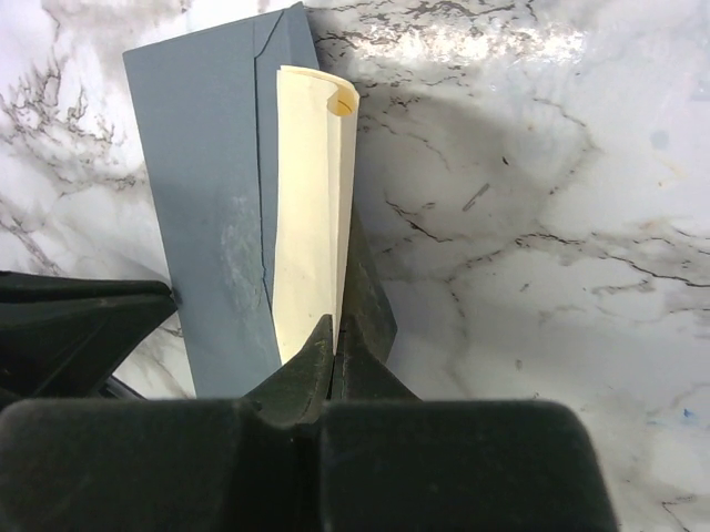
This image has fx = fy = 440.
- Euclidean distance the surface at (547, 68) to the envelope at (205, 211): 0.165 m
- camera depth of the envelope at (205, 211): 0.219 m
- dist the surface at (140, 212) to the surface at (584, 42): 0.236 m
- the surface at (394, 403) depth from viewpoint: 0.035 m
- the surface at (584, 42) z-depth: 0.115 m
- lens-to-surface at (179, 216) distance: 0.233 m
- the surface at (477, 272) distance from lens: 0.151 m
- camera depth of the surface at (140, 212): 0.254 m
